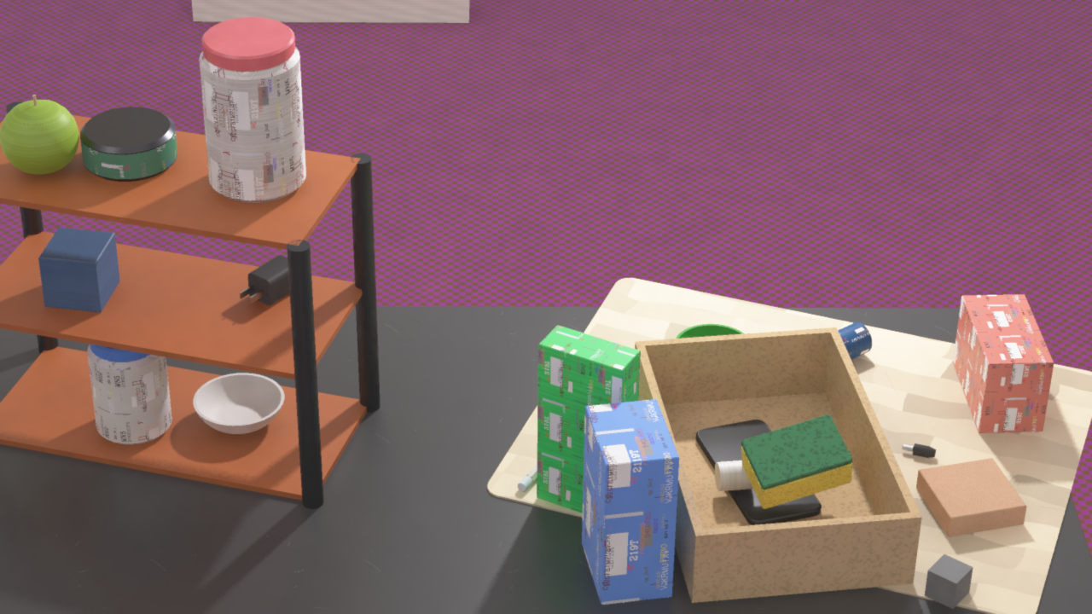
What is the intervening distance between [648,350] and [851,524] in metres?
0.318

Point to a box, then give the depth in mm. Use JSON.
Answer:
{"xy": [565, 400], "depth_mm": 2031}

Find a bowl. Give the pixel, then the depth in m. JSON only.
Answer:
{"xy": [239, 402], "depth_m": 2.216}

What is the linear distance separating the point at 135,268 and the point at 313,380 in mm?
262

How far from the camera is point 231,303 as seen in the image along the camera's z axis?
2123 mm

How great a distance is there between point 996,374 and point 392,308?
0.632m

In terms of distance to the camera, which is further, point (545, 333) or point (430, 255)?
point (430, 255)

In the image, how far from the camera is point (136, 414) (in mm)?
2138

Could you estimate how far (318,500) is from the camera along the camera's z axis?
2092 millimetres

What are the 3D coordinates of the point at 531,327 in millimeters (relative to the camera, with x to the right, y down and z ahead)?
(-15, 22, 2351)

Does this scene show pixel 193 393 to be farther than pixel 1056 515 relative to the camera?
Yes

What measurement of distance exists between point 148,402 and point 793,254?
2091 millimetres

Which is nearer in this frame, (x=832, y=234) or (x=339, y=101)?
(x=832, y=234)

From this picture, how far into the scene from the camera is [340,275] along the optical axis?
3.980 m

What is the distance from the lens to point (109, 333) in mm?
2078

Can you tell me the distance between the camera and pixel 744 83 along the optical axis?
15.108 feet

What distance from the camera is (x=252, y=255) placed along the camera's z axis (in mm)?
4031

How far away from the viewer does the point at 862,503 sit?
2.103 meters

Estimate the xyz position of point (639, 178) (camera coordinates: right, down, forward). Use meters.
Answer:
(0.176, -0.242, 4.275)
